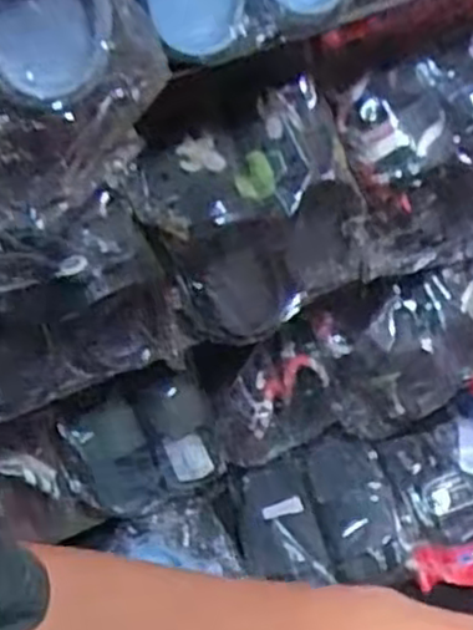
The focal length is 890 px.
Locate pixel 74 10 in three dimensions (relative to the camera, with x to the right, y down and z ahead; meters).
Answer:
(-0.092, -0.170, 0.522)

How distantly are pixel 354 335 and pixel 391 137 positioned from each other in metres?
0.24

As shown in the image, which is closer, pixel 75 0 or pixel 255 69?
pixel 75 0

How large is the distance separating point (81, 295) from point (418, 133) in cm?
29.6

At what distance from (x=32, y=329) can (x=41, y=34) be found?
0.696 ft

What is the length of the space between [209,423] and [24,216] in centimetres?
39.9

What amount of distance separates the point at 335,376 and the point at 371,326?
0.223 ft

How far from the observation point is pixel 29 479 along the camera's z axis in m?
0.83

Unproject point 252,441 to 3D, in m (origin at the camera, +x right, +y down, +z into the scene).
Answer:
(0.017, 0.134, 0.939)

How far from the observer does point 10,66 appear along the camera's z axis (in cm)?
51.6

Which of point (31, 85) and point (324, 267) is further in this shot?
point (324, 267)

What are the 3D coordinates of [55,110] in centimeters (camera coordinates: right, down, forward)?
(-10.5, -11.7, 53.0)

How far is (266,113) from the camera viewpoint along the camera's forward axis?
2.337 ft

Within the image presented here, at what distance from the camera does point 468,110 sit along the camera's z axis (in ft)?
2.40

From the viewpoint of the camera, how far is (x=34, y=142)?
533mm

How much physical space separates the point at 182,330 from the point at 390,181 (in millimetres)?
204

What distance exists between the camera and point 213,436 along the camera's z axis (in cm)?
90.9

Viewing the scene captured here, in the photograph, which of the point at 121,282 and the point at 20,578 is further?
the point at 121,282

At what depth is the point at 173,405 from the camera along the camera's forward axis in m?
0.84

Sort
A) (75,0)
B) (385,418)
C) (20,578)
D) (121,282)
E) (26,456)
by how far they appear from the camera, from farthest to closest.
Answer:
(385,418) > (26,456) > (121,282) > (75,0) > (20,578)

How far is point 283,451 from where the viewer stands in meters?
0.97

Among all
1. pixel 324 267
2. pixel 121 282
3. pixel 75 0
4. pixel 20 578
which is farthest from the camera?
pixel 324 267

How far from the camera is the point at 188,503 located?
0.98 metres
